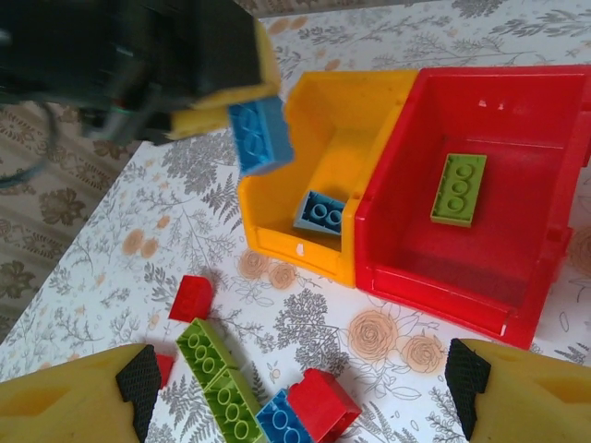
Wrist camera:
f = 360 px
If the blue brick at (263, 147) slid steadily rightward across the picture while the green lego at (454, 205) stayed put, would their side-to-side gap shrink at first?
Answer:
Yes.
Coming at the green lego at (454, 205) from the side opposite the green brick at (206, 354): is that the right or left in the camera image?
Answer:
Right.
Would a gripper nudging the green brick at (206, 354) straight to the image's closest side edge push it left or right?
Answer:
Left.
Counting pixel rows from the top of the image, which of the blue brick at (263, 147) or the green brick at (206, 354) has the higher row index?
Answer:
The green brick.
